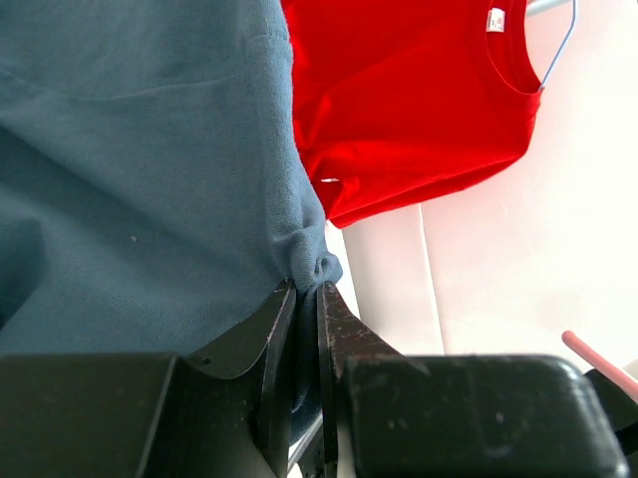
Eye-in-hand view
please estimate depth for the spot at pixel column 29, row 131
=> Looks like 19.3 centimeters.
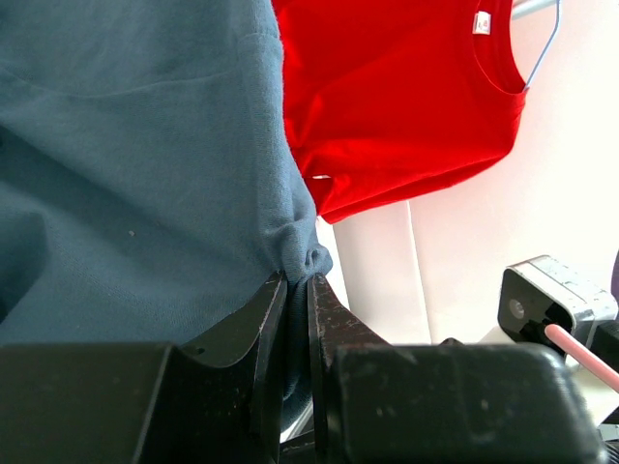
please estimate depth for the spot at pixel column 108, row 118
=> Looks like 19.5 centimeters.
